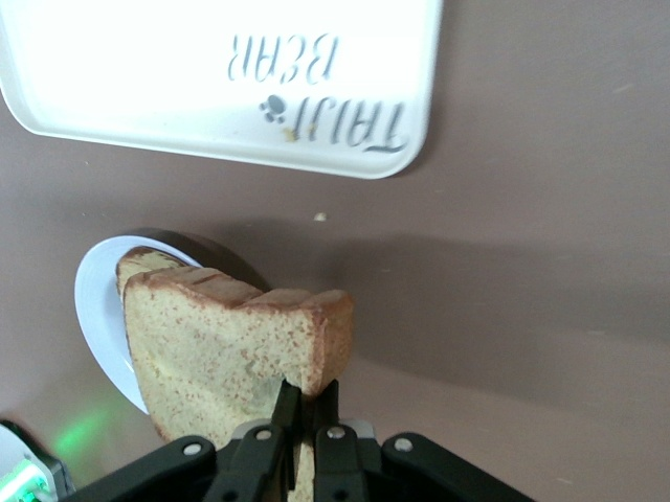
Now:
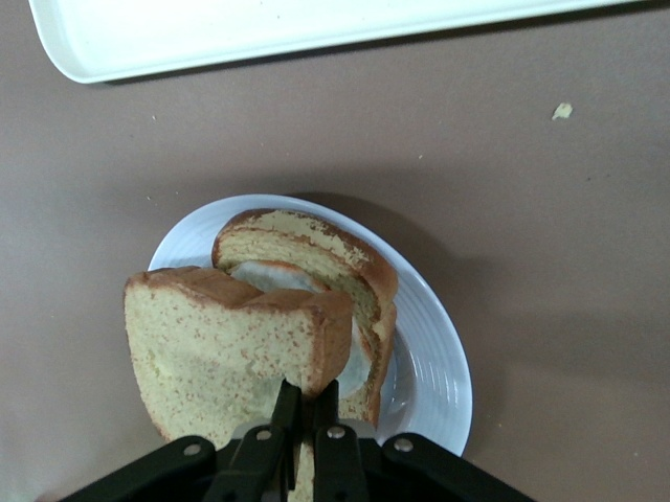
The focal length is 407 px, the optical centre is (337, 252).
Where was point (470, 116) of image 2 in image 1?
[274, 208]
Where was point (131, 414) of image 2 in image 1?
[71, 358]
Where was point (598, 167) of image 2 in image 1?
[339, 251]
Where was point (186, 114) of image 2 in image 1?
[109, 167]
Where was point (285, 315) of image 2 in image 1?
moved
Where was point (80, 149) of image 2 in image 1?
[34, 171]
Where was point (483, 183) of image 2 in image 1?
[282, 248]
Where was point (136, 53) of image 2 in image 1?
[74, 121]
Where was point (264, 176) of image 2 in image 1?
[159, 217]
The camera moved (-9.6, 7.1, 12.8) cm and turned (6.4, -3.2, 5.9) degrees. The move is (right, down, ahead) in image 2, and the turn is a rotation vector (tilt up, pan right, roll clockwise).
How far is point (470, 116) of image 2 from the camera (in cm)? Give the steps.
Same point in image 1: (274, 208)
Lens distortion: small
With the camera's turn undone = (274, 208) rotated by (-6.4, 3.2, -5.9) degrees = (296, 259)
Parallax in x = 296 − 470 = -174 px
Pixels from centre = 296 − 337 = -41 px
Depth = (focal length × move right − pixels from centre × move ahead) ÷ parallax = (407 × (-9.6) − (-41) × 12.8) ÷ (-174) = (-3907.2 − (-524.8)) ÷ (-174) = -3382.4 ÷ (-174) = 19.4 cm
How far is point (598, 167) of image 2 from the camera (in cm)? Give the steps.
Same point in image 1: (339, 251)
Lens distortion: small
With the camera's turn undone = (339, 251) rotated by (-6.4, 3.2, -5.9) degrees = (364, 295)
Parallax in x = 364 − 598 = -234 px
Pixels from centre = 364 − 337 = 27 px
Depth = (focal length × move right − pixels from centre × move ahead) ÷ parallax = (407 × (-9.6) − 27 × 12.8) ÷ (-234) = (-3907.2 − 345.6) ÷ (-234) = -4252.8 ÷ (-234) = 18.2 cm
